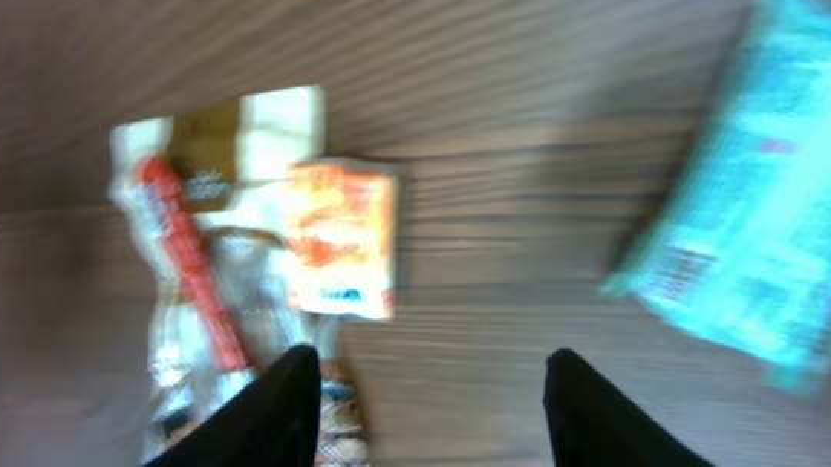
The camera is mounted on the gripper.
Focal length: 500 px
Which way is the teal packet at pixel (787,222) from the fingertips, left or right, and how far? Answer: right: 120 millimeters
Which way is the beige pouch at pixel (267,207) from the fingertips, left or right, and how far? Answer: left: 90 millimeters
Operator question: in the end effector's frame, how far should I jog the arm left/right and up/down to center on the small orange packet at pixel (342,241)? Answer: left: 46 millimeters, then down: 48 millimeters
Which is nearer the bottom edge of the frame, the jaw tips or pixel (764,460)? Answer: pixel (764,460)
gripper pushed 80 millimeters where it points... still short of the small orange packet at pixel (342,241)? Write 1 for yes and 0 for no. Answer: 1
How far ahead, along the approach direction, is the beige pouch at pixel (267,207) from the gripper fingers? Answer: around 159 millimeters
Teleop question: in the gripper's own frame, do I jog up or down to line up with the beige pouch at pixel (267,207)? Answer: down
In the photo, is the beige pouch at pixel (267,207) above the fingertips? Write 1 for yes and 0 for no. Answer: 1
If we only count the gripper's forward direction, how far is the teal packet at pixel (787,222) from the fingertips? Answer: around 79 millimeters
